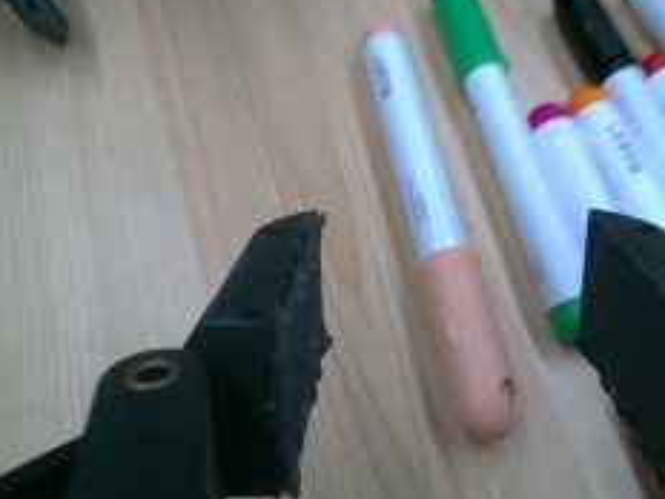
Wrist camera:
The peach-capped marker seen at (474, 362): how wide?
-> 1.4 cm
What's the distance between the peach-capped marker seen at (474, 362) and the green-capped marker seen at (554, 253)?
1) 2.7 cm 2) 7.7 cm 3) 3.8 cm 4) 5.4 cm
-> 3) 3.8 cm
